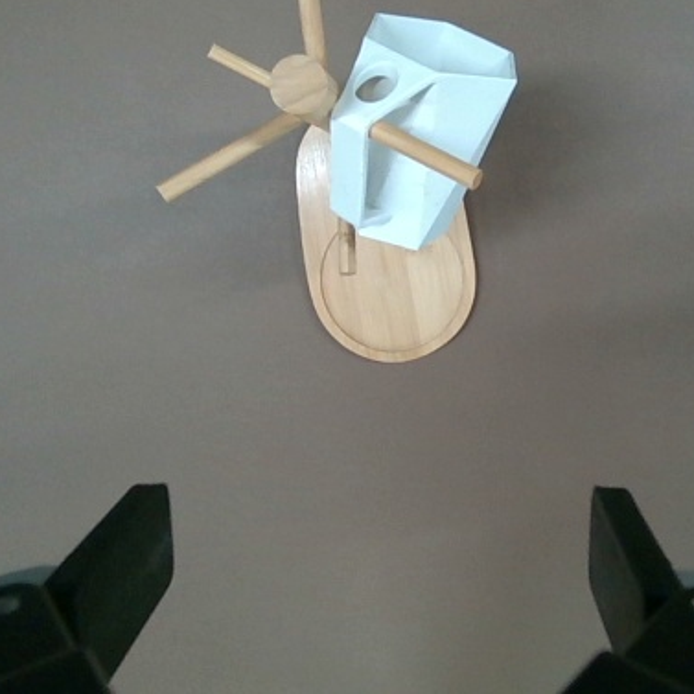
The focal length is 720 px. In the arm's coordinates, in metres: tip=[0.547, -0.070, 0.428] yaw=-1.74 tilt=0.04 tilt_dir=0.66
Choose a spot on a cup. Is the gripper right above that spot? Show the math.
Cup: at (446, 96)
Going straight down, the gripper lands at: (430, 304)
Offset right in the image: about 0.016 m
Offset up in the image: about 0.124 m
Image right, in the arm's axes = (cos(yaw), sin(yaw)) = (cos(-1.74), sin(-1.74)) = (-0.168, -0.986)
Image up, in the arm's axes = (-sin(yaw), cos(yaw)) = (0.986, -0.168)
Move = offset right * image right + offset up * image up = 0.016 * (-0.168, -0.986) + 0.124 * (0.986, -0.168) = (0.120, -0.037) m
Target = tip + move = (0.547, -0.070) + (0.120, -0.037) = (0.667, -0.107) m
Length of the move = sqrt(0.120^2 + (-0.037)^2) = 0.126 m
Lined up (within 0.02 m)? 0.126 >= 0.02, so no
